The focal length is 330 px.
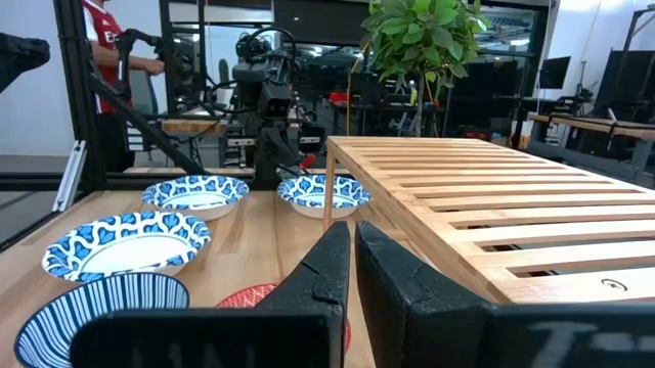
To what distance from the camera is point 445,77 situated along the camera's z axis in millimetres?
626

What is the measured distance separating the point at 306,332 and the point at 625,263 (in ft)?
0.70

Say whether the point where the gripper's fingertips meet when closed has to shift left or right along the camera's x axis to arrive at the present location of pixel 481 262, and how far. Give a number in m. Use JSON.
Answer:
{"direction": "right", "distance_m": 0.064}

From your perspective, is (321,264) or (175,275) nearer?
(321,264)

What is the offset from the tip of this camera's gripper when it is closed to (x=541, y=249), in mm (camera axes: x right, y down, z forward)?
(107, 18, 72)

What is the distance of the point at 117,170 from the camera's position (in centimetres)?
77.9

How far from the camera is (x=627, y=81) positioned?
3322mm

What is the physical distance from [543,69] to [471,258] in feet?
14.06

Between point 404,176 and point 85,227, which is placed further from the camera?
point 85,227

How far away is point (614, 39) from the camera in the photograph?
151.89 inches

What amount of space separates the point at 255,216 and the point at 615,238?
0.52 meters

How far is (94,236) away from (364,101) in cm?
443.6

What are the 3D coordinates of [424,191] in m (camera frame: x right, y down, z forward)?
(0.075, 0.006, 0.258)

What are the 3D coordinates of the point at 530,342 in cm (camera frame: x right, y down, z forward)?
(2.2, 1.8, 3.6)

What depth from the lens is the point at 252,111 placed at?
0.58 metres

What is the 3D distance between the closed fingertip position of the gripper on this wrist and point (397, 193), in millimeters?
148

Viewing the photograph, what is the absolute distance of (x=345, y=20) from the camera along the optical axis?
4.46 meters

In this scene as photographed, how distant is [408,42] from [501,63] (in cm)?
487.6

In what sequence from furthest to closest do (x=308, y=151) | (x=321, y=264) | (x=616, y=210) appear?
(x=308, y=151)
(x=616, y=210)
(x=321, y=264)

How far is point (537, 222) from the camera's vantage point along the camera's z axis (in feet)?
0.73

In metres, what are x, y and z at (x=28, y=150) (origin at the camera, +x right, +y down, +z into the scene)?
(-3.157, -0.352, 3.482)

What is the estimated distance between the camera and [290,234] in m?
0.55

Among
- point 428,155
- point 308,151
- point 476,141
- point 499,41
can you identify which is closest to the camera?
point 428,155

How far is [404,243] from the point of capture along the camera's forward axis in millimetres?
534

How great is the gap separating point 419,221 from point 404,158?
6.89 inches

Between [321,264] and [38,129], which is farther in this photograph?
[38,129]

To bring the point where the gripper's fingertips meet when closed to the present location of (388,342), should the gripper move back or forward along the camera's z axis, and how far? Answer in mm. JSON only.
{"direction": "back", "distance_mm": 39}
